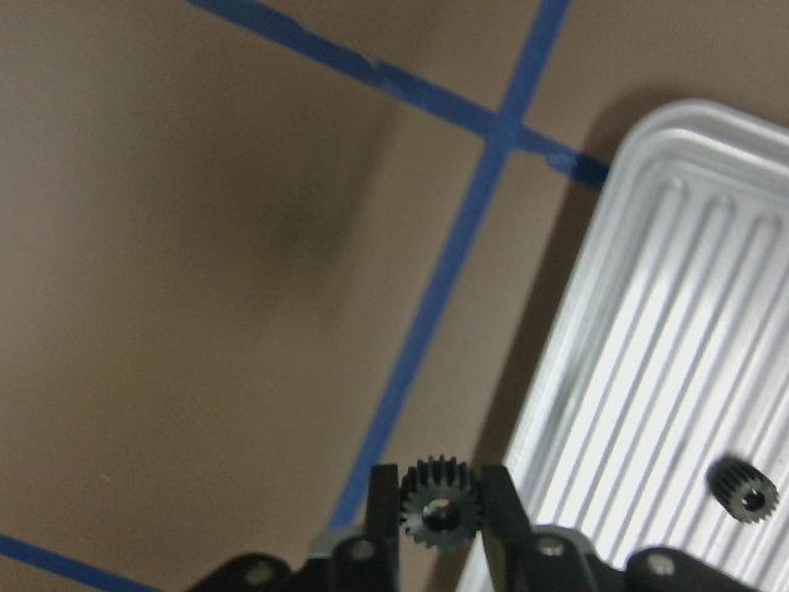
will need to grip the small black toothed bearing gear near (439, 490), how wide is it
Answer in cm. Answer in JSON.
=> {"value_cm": 1.9}
